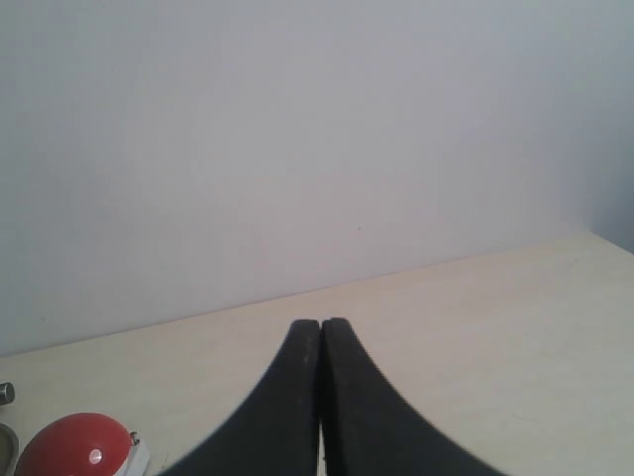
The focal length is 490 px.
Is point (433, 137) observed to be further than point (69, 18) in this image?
Yes

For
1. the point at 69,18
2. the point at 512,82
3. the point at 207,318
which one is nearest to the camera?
the point at 69,18

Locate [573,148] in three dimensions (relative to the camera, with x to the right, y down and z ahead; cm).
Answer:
(31.7, -8.6, 60.6)

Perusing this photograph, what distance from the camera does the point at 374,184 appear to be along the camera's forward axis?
0.596m

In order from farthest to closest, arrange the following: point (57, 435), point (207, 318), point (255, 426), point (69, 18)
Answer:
1. point (207, 318)
2. point (69, 18)
3. point (57, 435)
4. point (255, 426)

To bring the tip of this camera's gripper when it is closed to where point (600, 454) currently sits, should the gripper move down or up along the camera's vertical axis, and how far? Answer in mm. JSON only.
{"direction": "down", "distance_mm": 141}

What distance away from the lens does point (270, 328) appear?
1.980 ft

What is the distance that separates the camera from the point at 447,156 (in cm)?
59.1

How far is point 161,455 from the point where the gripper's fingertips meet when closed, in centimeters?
39.3

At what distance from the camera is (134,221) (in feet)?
1.907

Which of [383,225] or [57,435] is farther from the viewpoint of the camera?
[383,225]

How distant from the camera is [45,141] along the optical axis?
1.731 feet

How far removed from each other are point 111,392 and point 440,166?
18.05 inches

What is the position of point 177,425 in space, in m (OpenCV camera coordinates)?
(-0.133, 0.200, 0.474)

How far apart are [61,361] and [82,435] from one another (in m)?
0.273

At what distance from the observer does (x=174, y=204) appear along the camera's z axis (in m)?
0.577

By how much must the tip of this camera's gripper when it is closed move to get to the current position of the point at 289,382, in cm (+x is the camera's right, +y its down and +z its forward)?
(-0.6, -0.5, -3.4)

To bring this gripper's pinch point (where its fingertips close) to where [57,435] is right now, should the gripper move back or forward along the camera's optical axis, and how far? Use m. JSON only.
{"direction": "forward", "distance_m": 0.266}

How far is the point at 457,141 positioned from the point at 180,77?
1.058ft

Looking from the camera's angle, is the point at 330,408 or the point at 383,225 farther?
the point at 383,225

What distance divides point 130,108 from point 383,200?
0.309 meters

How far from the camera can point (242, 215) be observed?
0.593 metres

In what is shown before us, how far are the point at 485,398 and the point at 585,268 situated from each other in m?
0.267

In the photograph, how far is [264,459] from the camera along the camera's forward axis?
0.064m

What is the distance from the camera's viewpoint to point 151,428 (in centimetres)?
47.8

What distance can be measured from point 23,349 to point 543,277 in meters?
0.670

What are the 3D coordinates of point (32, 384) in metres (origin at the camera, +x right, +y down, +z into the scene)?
(-0.338, 0.198, 0.588)
